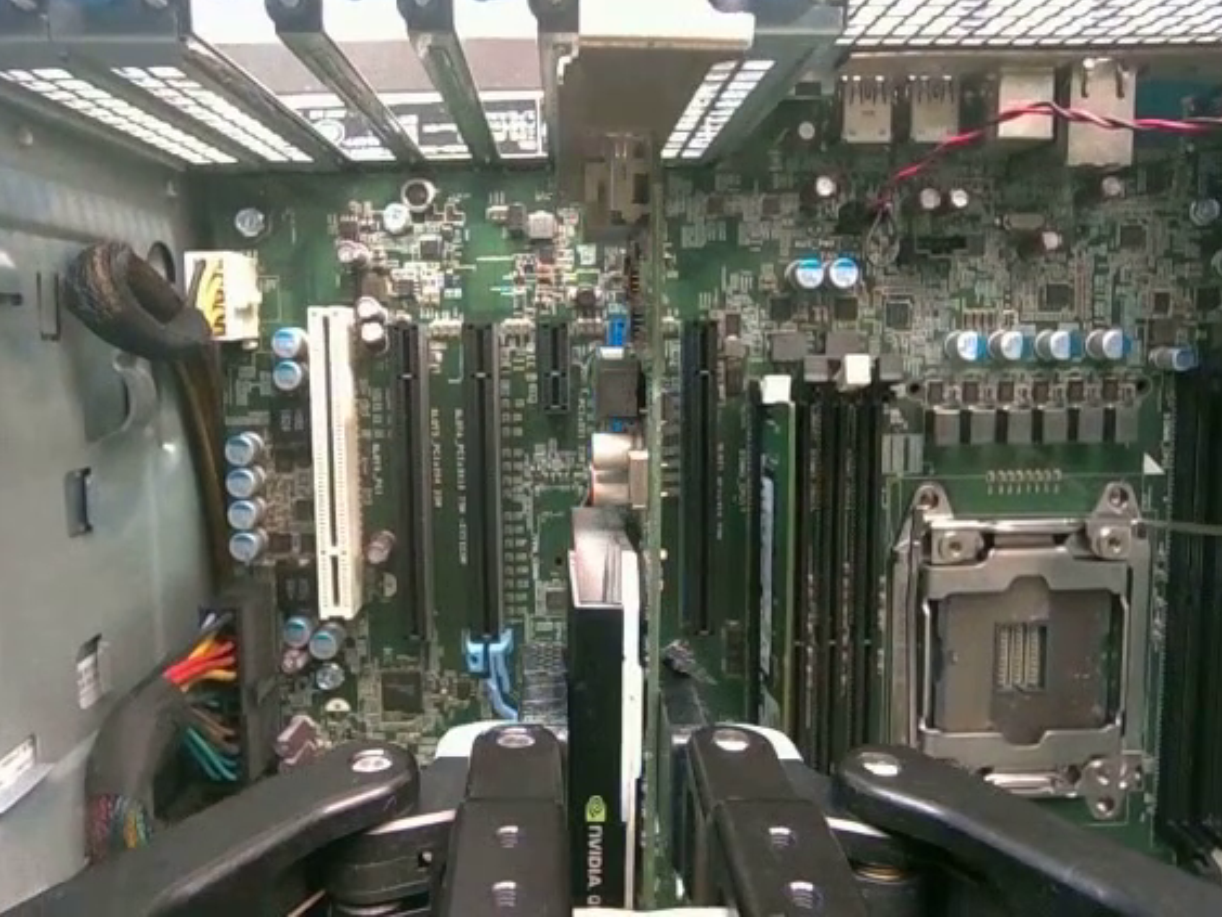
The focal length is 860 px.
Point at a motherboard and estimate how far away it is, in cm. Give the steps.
Pixel: (900, 395)
Opposite edges: (229, 415), (1173, 485)
Size in pixels = √((1173 − 229)² + (485 − 415)²) = 947 px
Physical size ≈ 27.5 cm
Distance from the camera = focal length × physical size ÷ size in pixels = 860 × 27.5 ÷ 947 = 25.0 cm
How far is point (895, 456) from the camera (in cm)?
24.6
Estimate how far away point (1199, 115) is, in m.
0.236
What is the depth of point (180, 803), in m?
0.206
